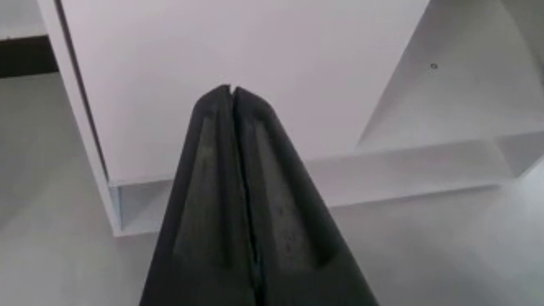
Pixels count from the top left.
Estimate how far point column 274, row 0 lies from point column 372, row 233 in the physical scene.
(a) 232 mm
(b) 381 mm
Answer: b
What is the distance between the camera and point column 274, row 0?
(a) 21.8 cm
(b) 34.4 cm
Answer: b
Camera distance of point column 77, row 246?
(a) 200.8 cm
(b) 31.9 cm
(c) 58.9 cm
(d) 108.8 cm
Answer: c
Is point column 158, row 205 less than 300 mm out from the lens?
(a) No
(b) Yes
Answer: a
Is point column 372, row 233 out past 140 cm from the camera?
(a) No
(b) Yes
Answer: a
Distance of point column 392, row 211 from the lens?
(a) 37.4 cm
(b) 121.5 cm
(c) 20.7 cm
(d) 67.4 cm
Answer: d
